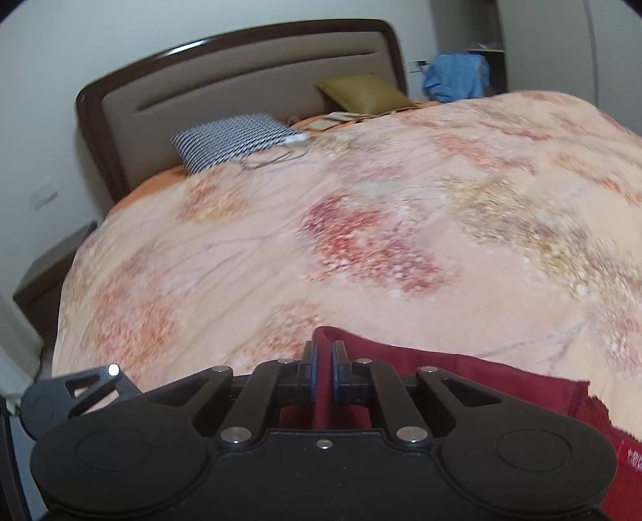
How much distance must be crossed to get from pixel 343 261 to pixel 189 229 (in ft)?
0.897

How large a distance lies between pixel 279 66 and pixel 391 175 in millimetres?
1163

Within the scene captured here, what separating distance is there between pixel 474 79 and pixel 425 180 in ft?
6.605

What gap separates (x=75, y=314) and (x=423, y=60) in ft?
8.418

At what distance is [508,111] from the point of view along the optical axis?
0.780 m

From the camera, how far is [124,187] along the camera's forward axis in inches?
41.14

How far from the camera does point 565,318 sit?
19.1 centimetres

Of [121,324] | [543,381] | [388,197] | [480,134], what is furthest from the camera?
[480,134]

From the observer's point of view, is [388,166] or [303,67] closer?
[388,166]

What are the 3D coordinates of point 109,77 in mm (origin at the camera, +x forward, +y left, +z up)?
(824, 935, 865)

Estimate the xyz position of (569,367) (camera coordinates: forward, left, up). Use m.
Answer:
(0.159, -0.181, -0.067)

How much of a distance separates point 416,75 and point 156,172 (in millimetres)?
1956

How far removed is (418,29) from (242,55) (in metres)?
1.535

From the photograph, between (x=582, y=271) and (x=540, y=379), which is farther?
(x=582, y=271)

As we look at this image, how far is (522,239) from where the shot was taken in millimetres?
271

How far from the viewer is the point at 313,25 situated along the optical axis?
45.71 inches

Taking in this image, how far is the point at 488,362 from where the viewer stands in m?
0.177

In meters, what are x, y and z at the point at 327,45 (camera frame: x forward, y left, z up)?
(1.238, -0.012, 1.226)

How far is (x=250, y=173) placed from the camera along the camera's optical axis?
561 mm

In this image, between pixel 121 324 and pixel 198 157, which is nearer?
pixel 121 324

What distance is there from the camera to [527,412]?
6.1 cm

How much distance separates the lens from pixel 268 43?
1.102 m

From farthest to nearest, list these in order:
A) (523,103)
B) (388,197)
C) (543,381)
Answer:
(523,103) > (388,197) > (543,381)
